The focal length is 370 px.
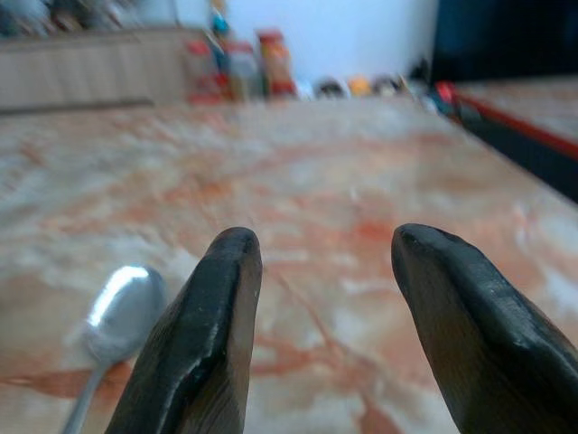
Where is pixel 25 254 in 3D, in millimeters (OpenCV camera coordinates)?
(-225, 35, 308)

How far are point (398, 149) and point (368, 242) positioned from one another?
0.275 metres

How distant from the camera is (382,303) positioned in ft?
0.736

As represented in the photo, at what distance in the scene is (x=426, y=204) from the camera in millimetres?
349

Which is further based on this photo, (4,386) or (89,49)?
(89,49)

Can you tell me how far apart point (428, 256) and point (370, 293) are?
0.528 ft

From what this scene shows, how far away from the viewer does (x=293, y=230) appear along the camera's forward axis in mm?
316

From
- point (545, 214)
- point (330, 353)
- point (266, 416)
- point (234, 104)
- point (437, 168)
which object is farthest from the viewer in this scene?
point (234, 104)

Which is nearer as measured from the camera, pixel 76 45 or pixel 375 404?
pixel 375 404

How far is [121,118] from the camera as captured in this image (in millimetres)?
803

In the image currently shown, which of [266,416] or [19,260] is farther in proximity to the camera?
[19,260]

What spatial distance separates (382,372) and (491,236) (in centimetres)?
17.2

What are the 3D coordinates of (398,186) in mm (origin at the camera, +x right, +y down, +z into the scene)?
(120, -29, 396)

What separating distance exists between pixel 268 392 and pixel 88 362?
0.101 metres

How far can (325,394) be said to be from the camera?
17.0cm

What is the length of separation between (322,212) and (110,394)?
22.8cm

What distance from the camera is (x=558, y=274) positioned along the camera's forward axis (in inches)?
9.53

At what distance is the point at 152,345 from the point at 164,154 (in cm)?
55.2

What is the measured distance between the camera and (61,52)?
0.941 metres

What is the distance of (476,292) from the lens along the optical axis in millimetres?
64

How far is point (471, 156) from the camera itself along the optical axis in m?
0.475

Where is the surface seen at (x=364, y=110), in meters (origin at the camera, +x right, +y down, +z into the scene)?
(0.175, -0.238, 0.838)

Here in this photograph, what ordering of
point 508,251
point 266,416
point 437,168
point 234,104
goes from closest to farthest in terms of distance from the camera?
1. point 266,416
2. point 508,251
3. point 437,168
4. point 234,104
